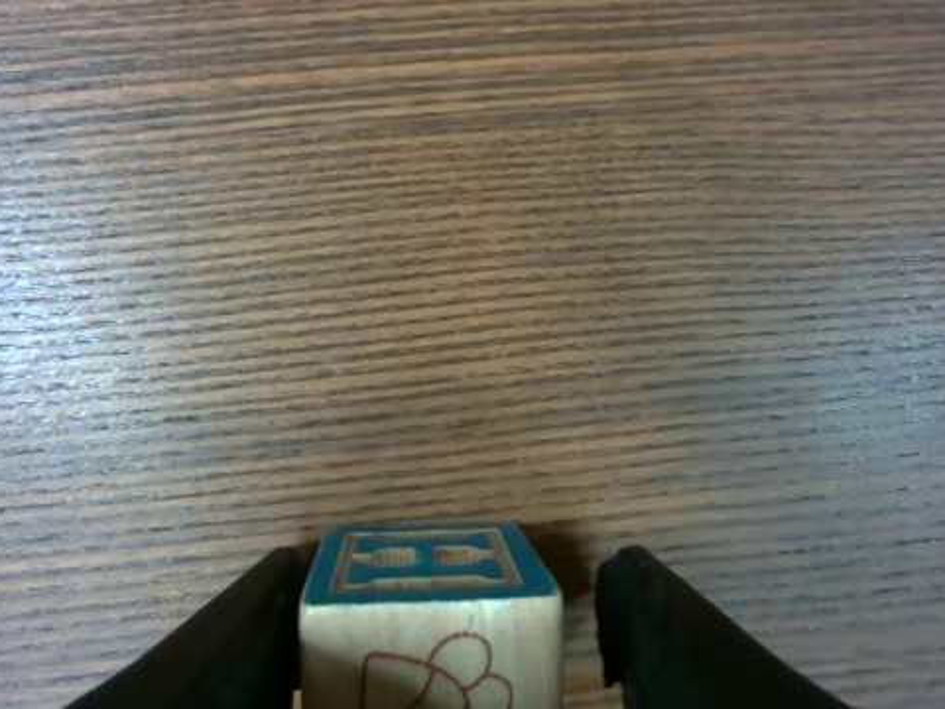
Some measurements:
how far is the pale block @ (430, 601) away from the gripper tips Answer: Roughly 25 millimetres.
